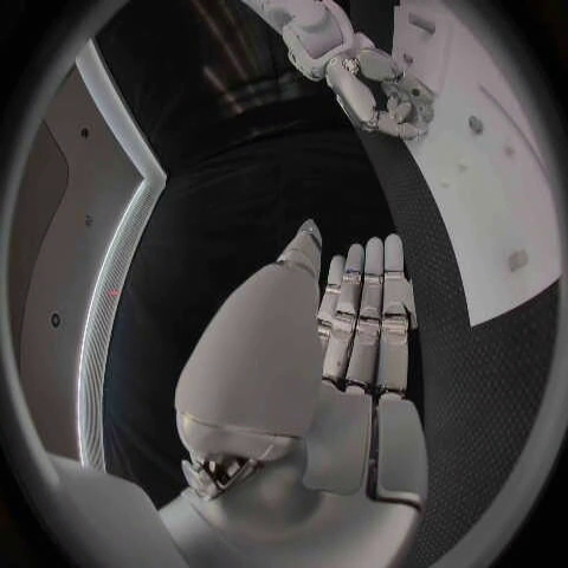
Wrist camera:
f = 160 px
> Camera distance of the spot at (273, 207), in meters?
about 0.931 m
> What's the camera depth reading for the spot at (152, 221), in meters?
about 1.314 m
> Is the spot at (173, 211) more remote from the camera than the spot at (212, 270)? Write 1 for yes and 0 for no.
1
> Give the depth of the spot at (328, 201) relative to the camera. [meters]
about 0.854 m
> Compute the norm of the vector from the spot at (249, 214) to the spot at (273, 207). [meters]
about 0.162 m
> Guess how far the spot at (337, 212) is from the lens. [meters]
about 0.812 m
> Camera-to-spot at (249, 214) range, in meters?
about 0.958 m
